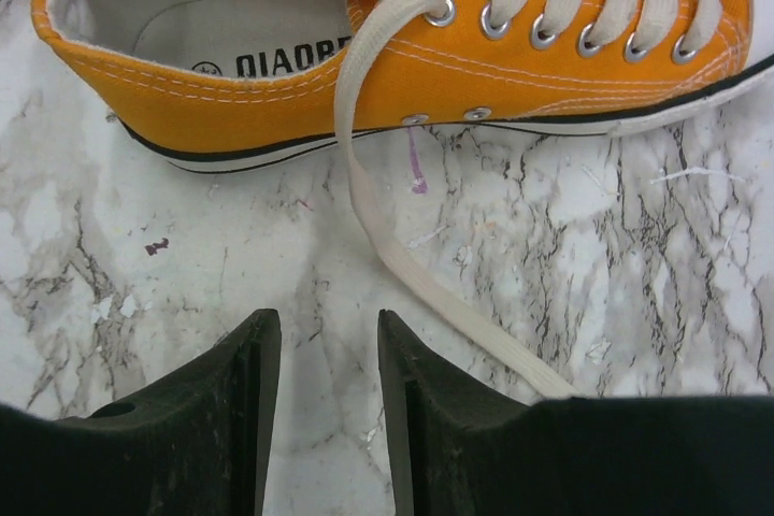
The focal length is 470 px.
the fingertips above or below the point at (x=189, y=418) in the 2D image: above
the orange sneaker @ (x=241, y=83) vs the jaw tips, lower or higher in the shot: higher
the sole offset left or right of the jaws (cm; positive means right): 11
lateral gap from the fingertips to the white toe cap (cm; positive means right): 14
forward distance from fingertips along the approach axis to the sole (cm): 6
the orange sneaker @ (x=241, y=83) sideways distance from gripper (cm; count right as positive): -2
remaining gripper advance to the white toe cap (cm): 7
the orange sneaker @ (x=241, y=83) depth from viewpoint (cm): 12
